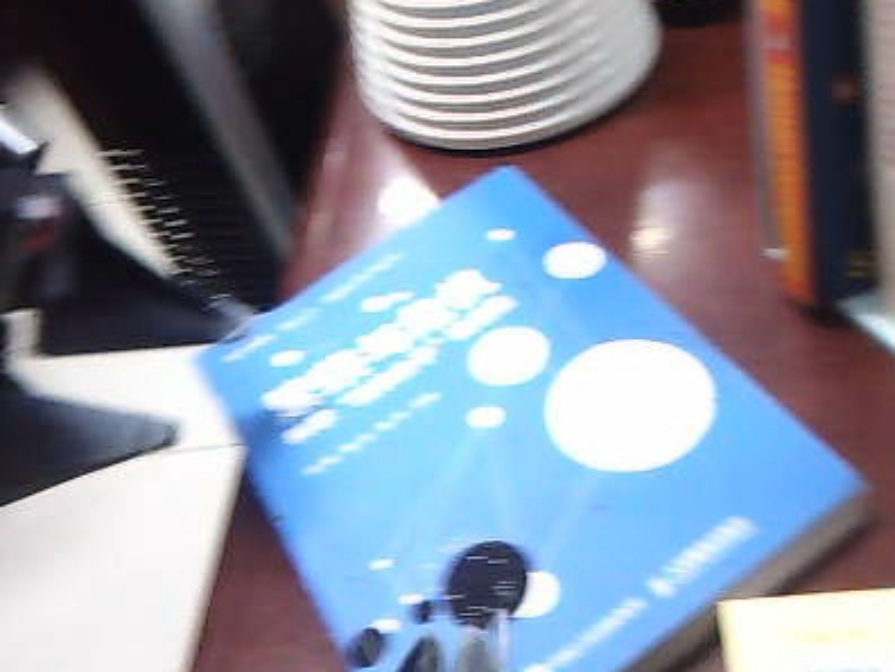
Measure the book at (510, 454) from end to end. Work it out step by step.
Physical span: about 17.4 cm
Edge pixels: (317, 600), (685, 323)
Apparent span = sqrt((685 - 317)^2 + (600 - 323)^2) = 461 px
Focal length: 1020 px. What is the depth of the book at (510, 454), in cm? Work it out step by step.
Depth = focal length * physical span / apparent span = 1020 * 17.4 / 461 = 38.5 cm
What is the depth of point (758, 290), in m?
0.432
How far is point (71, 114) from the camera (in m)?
0.546
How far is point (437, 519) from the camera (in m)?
0.374
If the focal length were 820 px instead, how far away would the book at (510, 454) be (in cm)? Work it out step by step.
Depth = focal length * physical span / apparent span = 820 * 17.4 / 461 = 31.0 cm
